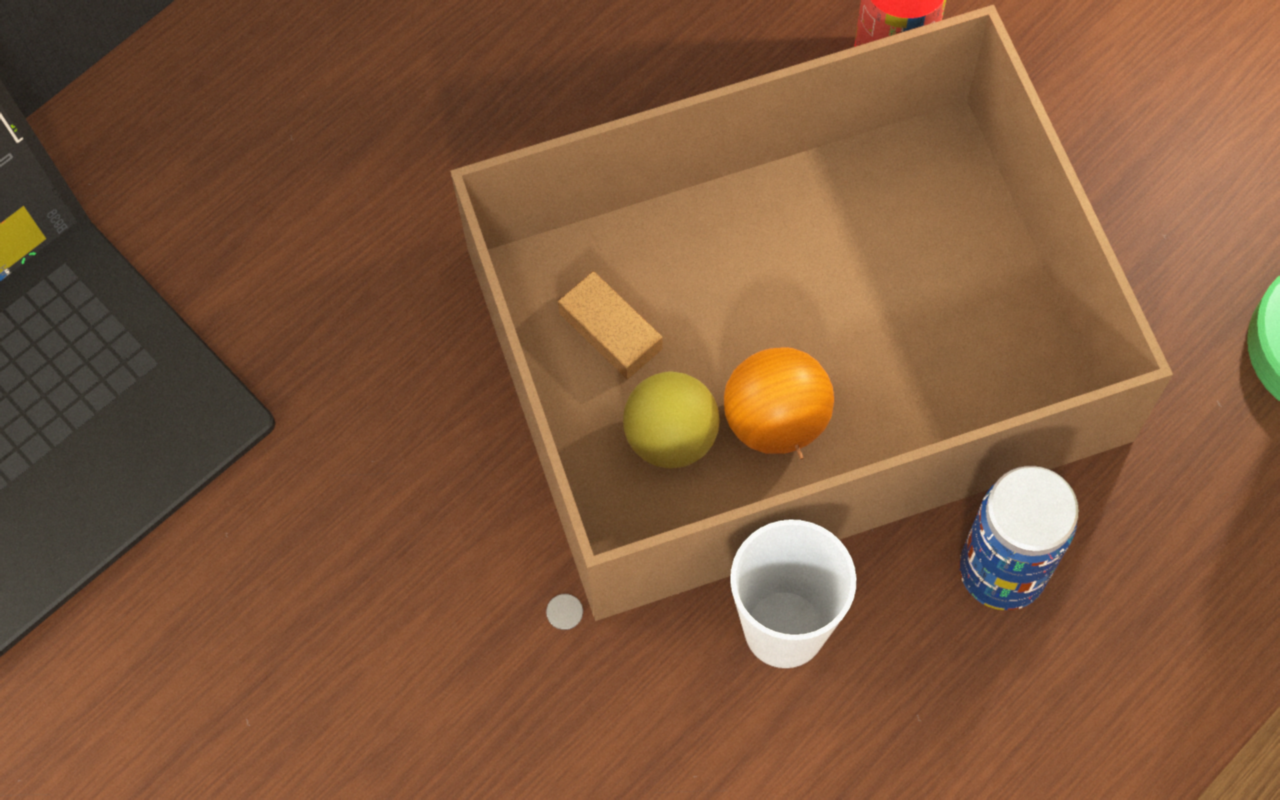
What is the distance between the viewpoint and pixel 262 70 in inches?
59.91

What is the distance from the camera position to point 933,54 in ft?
4.637

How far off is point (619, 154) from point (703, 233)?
0.102 m

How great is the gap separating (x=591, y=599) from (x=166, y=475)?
0.319 meters

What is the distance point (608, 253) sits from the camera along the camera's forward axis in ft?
4.765

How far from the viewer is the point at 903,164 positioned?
1.476 meters

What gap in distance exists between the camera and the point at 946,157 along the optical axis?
1.477m

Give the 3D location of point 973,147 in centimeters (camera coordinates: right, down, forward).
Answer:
(25.0, -18.9, 148.0)

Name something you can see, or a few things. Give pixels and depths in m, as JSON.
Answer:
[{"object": "cup", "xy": [791, 590], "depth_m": 1.345}, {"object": "ball", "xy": [671, 420], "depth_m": 1.332}]

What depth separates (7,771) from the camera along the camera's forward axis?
1.318 metres

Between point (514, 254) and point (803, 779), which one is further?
point (514, 254)

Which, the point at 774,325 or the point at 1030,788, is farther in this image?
the point at 774,325

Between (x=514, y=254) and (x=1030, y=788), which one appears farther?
(x=514, y=254)

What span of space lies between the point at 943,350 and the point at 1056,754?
0.976 ft

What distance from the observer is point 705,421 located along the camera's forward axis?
4.401ft

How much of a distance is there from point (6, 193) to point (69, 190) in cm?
5.5

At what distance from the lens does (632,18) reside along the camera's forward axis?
153.3 cm

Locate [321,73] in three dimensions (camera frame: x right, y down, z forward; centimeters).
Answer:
(-24.5, -25.1, 152.0)
